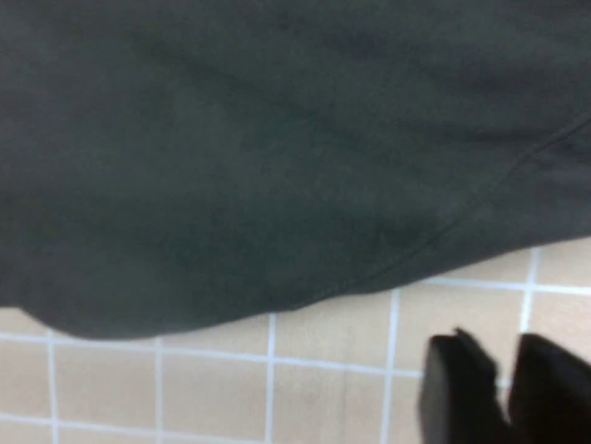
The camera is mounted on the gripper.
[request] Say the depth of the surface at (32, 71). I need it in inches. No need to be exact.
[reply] ~9in
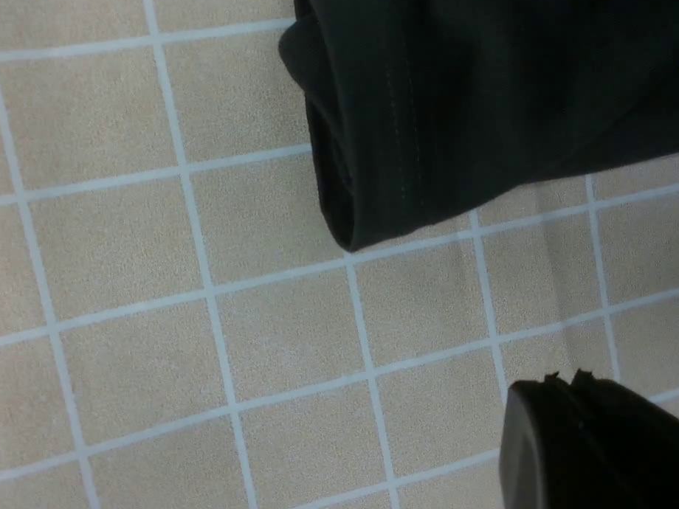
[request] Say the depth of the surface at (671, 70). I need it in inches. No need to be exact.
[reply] ~9in
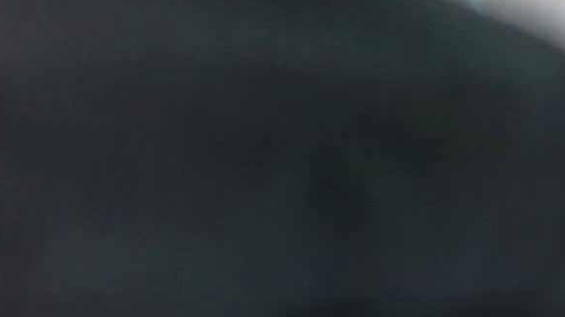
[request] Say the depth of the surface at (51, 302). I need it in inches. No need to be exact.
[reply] ~8in
